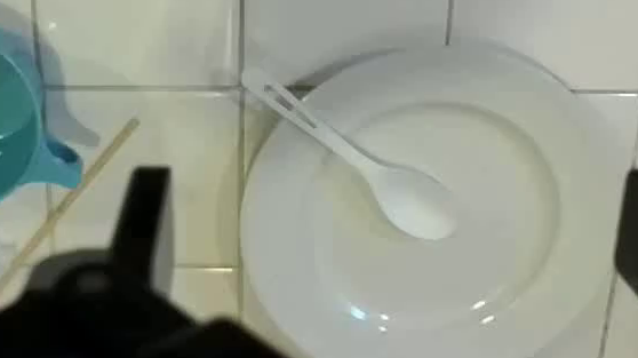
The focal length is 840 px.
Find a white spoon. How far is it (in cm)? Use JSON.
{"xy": [416, 201], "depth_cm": 48.1}
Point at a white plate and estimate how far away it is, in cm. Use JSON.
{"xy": [406, 308], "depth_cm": 50.3}
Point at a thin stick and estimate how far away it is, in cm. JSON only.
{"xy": [127, 130], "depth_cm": 47.5}
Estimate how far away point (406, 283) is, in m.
0.498
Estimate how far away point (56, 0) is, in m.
0.451
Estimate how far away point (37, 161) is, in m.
0.429
